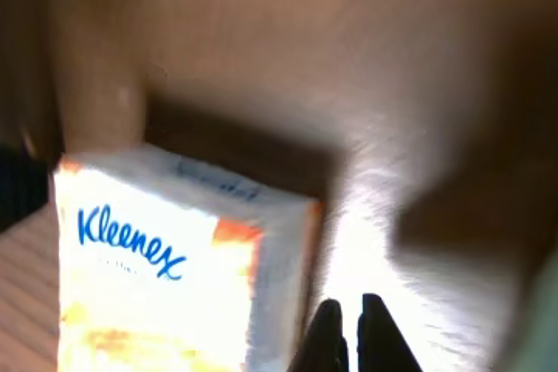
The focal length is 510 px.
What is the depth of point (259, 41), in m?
0.113
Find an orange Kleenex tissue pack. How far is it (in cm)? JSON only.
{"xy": [183, 241], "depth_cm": 9.5}
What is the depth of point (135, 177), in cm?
10.0
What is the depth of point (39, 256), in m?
0.147
